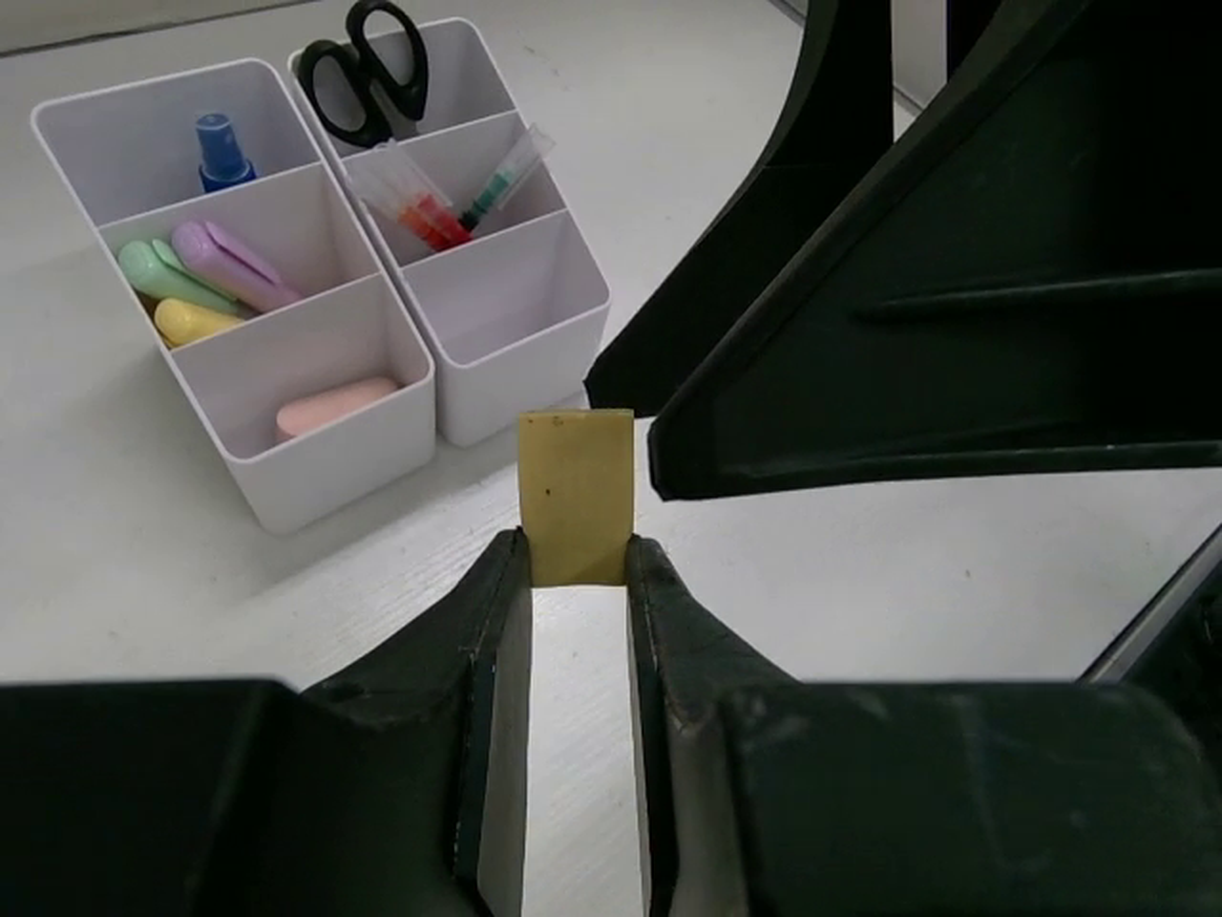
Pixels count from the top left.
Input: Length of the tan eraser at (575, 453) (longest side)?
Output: Approximately 3.2 cm.
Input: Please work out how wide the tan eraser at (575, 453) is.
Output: Approximately 2.1 cm.
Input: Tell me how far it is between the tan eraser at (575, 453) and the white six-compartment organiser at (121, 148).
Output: Approximately 29.3 cm.
